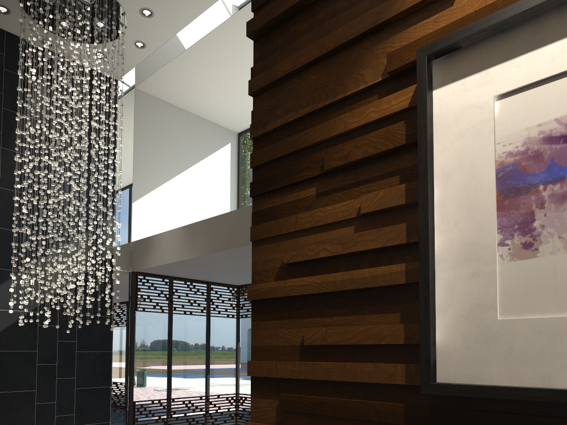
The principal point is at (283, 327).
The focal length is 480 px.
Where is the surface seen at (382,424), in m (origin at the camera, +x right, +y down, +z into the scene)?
(0.24, 0.23, 1.15)

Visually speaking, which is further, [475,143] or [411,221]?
[411,221]

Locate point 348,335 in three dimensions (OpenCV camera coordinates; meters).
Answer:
(0.16, 0.02, 1.22)

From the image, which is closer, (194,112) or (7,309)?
(7,309)

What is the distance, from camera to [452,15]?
106 cm

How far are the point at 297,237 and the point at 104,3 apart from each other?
6.56 m

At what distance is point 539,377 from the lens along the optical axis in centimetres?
89

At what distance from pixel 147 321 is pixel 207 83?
4101 mm

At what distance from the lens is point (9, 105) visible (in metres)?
6.65

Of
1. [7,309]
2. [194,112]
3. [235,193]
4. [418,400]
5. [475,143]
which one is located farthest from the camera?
[235,193]

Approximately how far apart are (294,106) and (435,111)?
474mm

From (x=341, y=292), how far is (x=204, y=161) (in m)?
8.57

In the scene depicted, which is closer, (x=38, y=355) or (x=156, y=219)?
(x=38, y=355)

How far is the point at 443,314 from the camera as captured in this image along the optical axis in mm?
1022

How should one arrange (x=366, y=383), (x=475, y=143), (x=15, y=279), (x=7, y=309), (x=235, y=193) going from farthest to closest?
(x=235, y=193)
(x=7, y=309)
(x=15, y=279)
(x=366, y=383)
(x=475, y=143)

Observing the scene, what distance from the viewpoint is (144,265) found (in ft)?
25.0

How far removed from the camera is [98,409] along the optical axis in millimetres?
7424

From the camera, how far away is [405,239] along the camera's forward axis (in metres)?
1.10

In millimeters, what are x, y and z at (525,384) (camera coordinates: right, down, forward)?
(458, 109, 905)

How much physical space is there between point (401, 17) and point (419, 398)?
92 centimetres

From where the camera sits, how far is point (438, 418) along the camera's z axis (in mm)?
1043

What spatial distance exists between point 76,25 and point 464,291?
21.7ft

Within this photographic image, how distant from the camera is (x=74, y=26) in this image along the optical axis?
21.5ft
